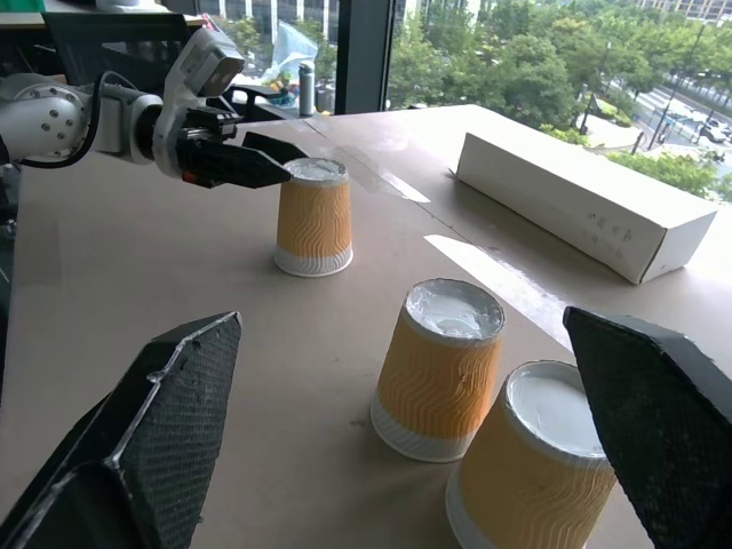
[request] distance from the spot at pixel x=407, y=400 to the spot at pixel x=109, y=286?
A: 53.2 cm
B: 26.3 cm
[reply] B: 26.3 cm
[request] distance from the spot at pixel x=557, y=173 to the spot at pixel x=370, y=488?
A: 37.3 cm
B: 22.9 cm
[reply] A: 37.3 cm
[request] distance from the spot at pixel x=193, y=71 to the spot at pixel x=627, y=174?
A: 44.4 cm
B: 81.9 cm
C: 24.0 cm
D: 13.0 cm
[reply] A: 44.4 cm
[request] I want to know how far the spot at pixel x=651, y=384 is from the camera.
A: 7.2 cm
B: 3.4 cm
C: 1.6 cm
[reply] A: 7.2 cm
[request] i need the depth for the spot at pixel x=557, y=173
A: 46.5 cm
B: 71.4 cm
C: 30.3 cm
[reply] A: 46.5 cm
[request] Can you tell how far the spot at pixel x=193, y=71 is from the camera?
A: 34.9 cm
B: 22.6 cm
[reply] A: 34.9 cm
